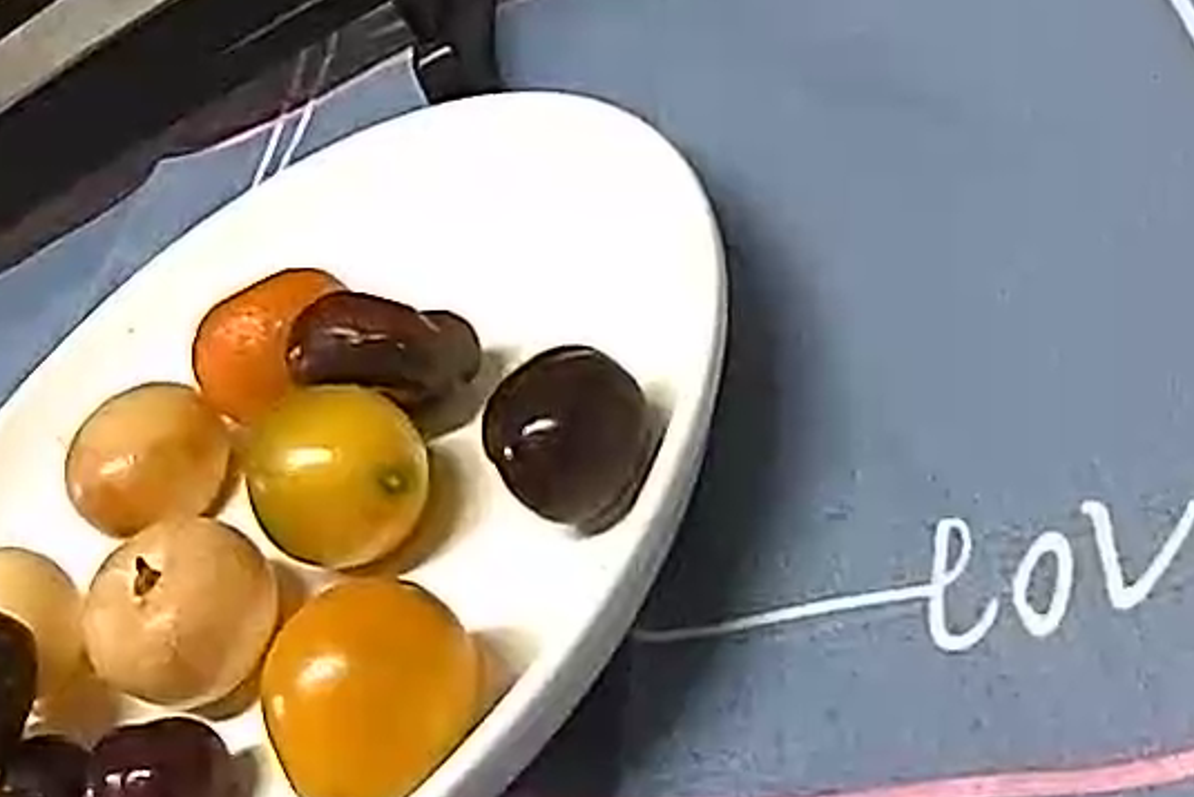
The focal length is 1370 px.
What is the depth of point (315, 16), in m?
0.487
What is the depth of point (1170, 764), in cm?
17.1
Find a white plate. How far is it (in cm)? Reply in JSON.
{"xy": [550, 215], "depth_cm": 32.7}
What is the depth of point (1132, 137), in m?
0.247
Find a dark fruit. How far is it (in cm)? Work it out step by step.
Location: (561, 427)
Edge pixels: (515, 495), (632, 378)
Span in the image = √((632 - 515)² + (495 - 378)²) = 165 px
True span ≈ 3.1 cm
Depth = focal length × true span / span in the image = 1370 × 3.1 / 165 = 25.7 cm
